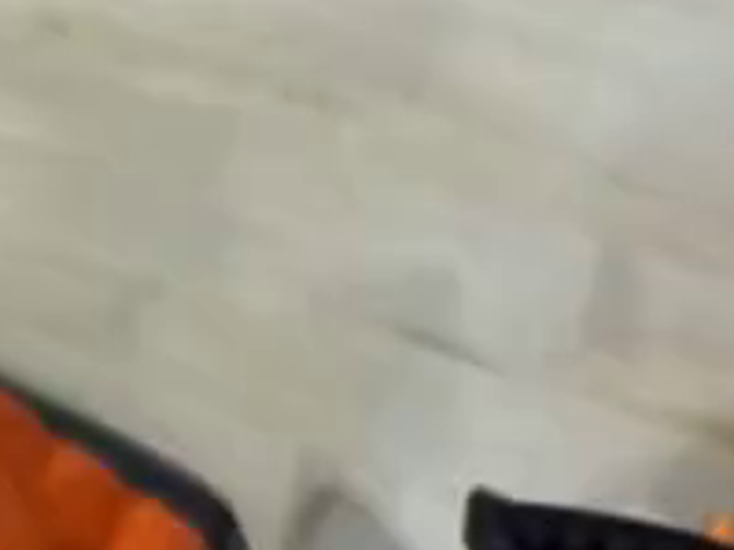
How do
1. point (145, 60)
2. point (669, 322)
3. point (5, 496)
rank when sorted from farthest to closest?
point (145, 60) → point (669, 322) → point (5, 496)

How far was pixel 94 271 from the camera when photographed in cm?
44.5

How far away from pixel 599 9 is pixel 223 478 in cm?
18.2

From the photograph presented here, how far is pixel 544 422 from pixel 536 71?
0.11 metres

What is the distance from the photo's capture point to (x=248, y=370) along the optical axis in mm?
429

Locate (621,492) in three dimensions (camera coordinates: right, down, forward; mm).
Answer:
(72, 63, 402)

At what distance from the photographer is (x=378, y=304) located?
0.42 meters

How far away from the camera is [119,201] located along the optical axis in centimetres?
44.7

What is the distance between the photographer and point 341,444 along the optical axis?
0.42 metres

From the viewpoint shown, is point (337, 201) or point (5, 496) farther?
point (337, 201)

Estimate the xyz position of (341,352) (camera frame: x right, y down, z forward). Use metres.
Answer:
(-0.009, 0.024, 0.425)

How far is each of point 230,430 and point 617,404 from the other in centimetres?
11.7

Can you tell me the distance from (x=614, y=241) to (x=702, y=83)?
0.05 m

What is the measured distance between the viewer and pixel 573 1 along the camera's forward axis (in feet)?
1.42

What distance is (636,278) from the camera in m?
0.41

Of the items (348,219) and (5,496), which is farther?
(348,219)

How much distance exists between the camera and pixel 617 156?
16.57 inches

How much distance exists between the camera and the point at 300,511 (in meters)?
0.42

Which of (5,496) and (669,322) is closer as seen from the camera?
(5,496)

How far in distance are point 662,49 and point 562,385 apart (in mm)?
103

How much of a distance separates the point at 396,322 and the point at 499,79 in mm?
80

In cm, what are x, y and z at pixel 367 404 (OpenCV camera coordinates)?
(0.0, 4.0, 42.1)

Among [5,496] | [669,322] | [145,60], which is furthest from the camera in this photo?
[145,60]
